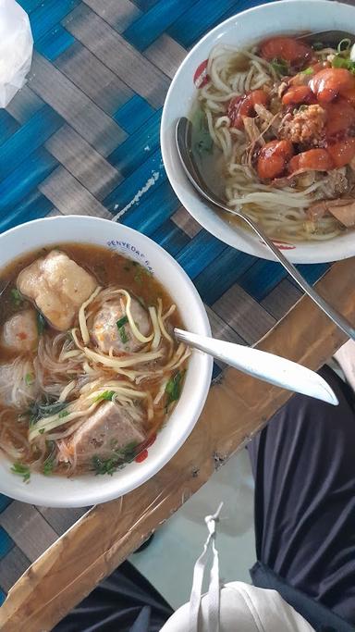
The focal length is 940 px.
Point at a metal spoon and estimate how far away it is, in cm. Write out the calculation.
Pixel: (263, 366)
Edge pixels: (174, 331), (335, 394)
Apparent size = sqrt((335 - 174)^2 + (394 - 331)^2) = 173 px
True size: about 10.3 cm
Distance = focal length * true size / apparent size = 940 * 10.3 / 173 = 56.0 cm
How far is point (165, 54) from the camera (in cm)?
68.6
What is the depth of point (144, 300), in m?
0.65
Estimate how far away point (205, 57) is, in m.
0.65
